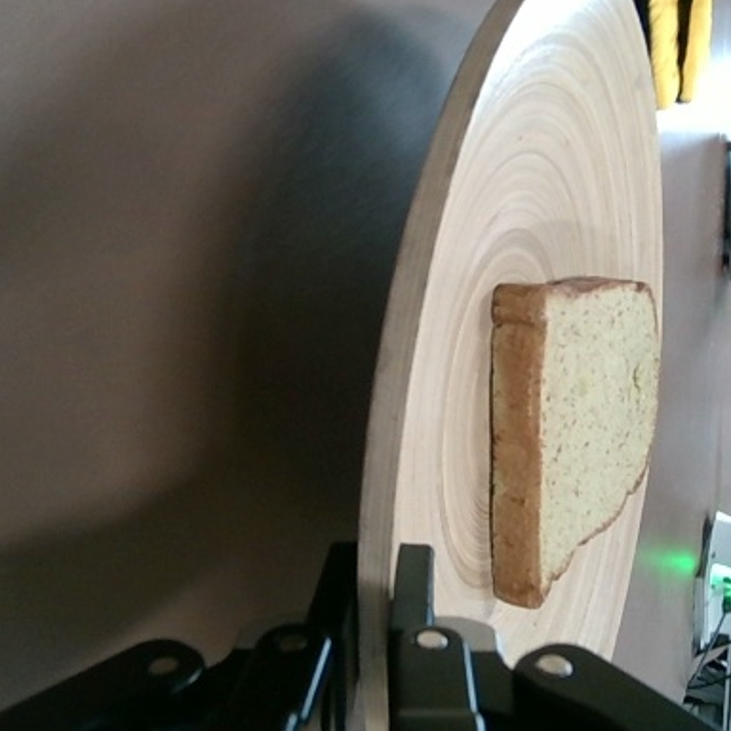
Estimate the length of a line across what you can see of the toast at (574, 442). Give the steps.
Physical span ≈ 10.7 cm
Opposite edges: (574, 278), (574, 554)
Apparent span = 554 - 278 = 276 px
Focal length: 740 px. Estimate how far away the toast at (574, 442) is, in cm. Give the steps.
Depth = focal length × physical span / apparent span = 740 × 10.7 / 276 = 28.7 cm
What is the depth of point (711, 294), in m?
1.050
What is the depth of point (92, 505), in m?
0.163
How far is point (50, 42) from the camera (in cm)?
14.7
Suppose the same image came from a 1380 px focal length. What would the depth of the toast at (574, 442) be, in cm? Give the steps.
Depth = focal length × physical span / apparent span = 1380 × 10.7 / 276 = 53.5 cm
